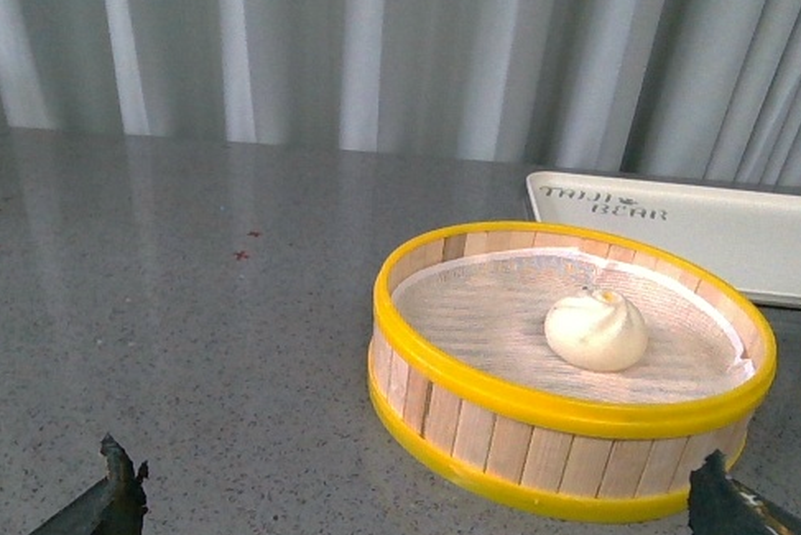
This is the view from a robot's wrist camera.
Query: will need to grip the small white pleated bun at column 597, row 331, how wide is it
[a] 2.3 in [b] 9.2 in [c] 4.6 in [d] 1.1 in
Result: [a]
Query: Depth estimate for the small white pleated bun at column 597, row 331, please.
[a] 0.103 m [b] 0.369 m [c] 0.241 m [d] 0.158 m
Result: [b]
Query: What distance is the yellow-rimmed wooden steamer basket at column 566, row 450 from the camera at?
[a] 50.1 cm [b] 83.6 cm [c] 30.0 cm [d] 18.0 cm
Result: [c]
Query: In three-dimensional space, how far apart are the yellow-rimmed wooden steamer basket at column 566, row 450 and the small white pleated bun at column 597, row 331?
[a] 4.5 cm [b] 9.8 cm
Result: [b]
